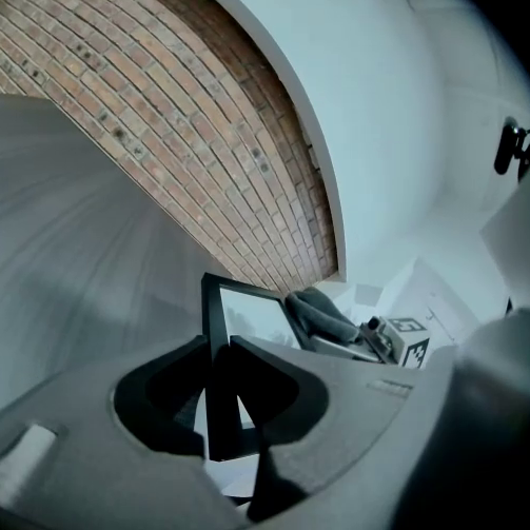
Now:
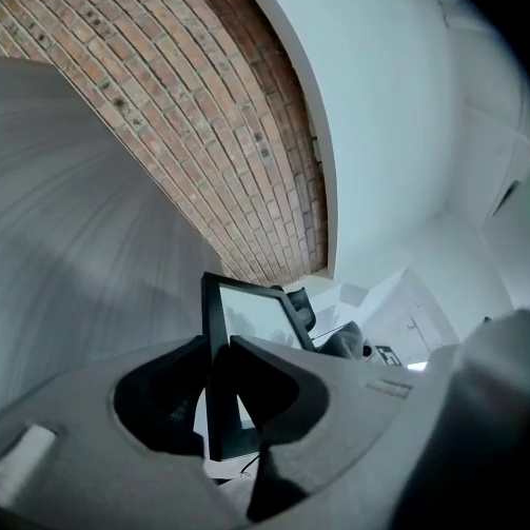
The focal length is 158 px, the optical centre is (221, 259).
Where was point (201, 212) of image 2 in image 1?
[209, 232]
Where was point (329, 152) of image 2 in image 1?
[325, 157]
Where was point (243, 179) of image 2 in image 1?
[247, 195]
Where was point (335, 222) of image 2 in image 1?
[341, 226]
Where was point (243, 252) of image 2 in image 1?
[254, 266]
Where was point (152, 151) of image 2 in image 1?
[155, 178]
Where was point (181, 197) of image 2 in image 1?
[188, 220]
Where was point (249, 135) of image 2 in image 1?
[247, 152]
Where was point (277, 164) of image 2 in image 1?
[277, 177]
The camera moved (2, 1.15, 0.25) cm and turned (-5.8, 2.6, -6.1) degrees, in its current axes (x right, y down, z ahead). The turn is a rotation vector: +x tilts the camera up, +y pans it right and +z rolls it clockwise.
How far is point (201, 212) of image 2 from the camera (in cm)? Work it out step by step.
In image 1: (209, 232)
Lens distortion: small
Without the rotation = (209, 232) rotated by (5.8, -2.6, 6.1) degrees = (205, 214)
Disparity in x = 205 - 201 = 4 px, too small to triangulate
Estimated depth ≈ 72.7 cm
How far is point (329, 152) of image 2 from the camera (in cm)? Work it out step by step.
In image 1: (325, 157)
Lens distortion: too large to triangulate
Estimated depth ≈ 49.1 cm
